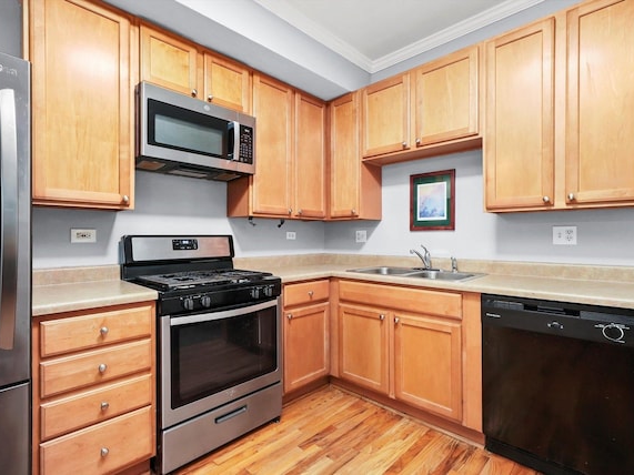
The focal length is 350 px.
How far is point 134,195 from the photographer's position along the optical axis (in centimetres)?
210

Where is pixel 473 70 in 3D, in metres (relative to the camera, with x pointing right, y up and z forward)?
(0.97, 1.04, 2.23)

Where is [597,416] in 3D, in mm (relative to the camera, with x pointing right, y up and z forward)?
(1217, -778, 1574)

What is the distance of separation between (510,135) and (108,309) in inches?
90.9

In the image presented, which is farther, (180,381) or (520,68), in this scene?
(520,68)

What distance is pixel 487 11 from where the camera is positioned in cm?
243

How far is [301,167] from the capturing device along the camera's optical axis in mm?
2828

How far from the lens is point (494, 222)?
97.8 inches

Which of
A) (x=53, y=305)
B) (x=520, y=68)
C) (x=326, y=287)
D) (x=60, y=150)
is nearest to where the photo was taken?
(x=53, y=305)

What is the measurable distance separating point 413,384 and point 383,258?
111 cm

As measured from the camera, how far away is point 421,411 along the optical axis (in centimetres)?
224

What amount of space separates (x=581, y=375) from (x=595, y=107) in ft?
4.35

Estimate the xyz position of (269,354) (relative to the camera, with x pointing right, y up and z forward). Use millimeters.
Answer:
(-295, -718, 2162)

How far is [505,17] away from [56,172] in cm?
287

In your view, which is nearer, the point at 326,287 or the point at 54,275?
the point at 54,275

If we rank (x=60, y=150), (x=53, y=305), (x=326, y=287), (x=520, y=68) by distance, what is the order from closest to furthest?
(x=53, y=305) < (x=60, y=150) < (x=520, y=68) < (x=326, y=287)

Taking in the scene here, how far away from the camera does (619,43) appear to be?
1794 millimetres

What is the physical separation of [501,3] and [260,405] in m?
2.98

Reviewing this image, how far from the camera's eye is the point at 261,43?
7.18 ft

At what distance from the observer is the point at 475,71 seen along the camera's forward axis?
7.30 ft

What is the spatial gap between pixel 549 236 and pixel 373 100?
5.07ft

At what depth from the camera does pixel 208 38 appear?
2092 mm

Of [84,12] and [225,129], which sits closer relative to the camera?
[84,12]
